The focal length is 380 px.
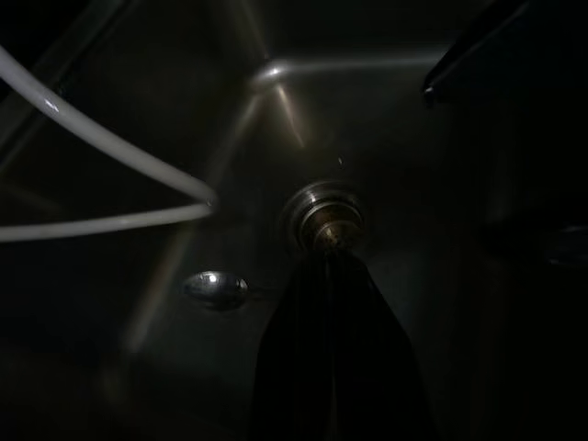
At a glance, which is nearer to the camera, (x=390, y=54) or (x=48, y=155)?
(x=48, y=155)

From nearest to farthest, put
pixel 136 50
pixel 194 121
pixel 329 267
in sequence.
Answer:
pixel 329 267
pixel 136 50
pixel 194 121

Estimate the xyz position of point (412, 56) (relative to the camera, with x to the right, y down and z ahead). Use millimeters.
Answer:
(141, -199, 471)

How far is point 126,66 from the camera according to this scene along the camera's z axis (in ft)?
1.174

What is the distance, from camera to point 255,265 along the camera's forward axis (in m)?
0.402

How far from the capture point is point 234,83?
500 mm

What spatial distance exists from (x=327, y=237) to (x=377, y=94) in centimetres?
20.0

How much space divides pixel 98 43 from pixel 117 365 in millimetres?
295

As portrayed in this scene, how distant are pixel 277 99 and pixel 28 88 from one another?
1.206ft

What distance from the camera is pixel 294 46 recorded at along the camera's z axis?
1.638 feet

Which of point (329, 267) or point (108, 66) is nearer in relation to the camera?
point (329, 267)

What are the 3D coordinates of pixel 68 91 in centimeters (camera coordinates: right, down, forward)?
(-19.6, -10.4, 31.4)

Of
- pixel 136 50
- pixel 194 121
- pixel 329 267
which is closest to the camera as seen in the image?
pixel 329 267

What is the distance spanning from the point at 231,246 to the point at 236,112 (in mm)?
194

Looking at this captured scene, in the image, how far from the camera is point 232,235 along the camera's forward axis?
42.6cm

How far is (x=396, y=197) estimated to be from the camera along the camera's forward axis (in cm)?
41.2

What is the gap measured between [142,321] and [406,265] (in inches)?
10.55

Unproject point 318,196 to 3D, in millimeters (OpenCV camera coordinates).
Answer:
(22, -22, 438)

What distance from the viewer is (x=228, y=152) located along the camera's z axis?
485mm

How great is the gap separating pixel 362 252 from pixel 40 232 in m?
0.286

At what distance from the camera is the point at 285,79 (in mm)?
518

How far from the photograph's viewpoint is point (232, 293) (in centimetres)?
38.3

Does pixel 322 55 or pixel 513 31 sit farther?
pixel 322 55
